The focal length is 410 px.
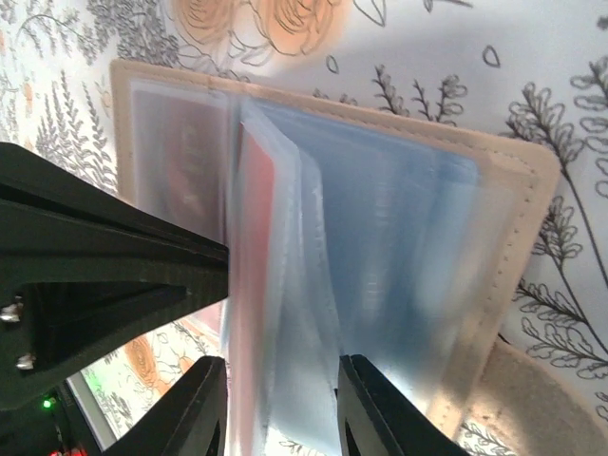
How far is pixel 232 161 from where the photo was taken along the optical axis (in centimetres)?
13.0

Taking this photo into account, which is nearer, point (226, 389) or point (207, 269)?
point (226, 389)

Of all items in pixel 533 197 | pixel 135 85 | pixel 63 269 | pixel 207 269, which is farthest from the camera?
pixel 135 85

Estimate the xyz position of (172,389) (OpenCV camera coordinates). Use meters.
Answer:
(-0.024, 0.030, 0.073)

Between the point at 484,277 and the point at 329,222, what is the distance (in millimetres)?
39

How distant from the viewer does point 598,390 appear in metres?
0.08

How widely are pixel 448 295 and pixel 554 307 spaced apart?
0.065ft

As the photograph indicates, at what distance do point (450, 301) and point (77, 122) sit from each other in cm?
21.6

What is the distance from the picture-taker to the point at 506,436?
0.302 ft

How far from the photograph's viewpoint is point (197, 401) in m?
0.07

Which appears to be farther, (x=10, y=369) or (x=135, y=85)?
(x=135, y=85)

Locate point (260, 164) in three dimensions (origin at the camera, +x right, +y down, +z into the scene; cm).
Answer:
(-1.1, -1.6, 10.5)

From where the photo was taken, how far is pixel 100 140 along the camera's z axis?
203 millimetres

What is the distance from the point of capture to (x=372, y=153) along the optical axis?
97 millimetres

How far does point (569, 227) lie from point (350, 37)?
0.06 m

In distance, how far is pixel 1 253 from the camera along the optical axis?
88 millimetres

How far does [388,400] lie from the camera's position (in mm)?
69

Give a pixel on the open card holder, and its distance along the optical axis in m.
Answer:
(521, 210), 0.080 m
